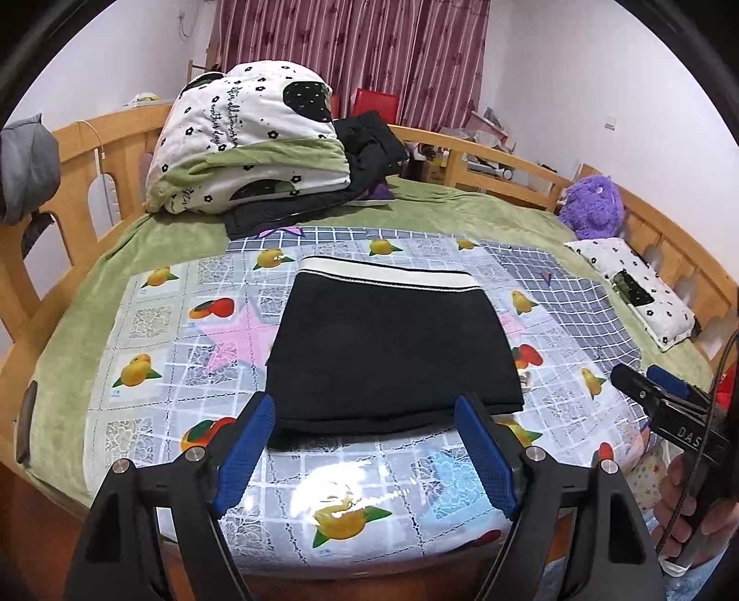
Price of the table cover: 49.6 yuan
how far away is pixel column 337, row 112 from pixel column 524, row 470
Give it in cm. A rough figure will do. 245 cm
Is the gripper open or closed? Open
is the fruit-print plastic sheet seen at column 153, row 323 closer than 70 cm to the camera Yes
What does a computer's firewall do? Filters network traffic
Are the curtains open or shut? Shut
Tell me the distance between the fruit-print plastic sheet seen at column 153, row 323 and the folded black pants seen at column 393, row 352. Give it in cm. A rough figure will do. 40 cm
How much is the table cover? The table cover costs 49.6 yuan.
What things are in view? Bed, black cloth item, fruit-print sheet, bedding, pillow, purple fluffy object, curtains
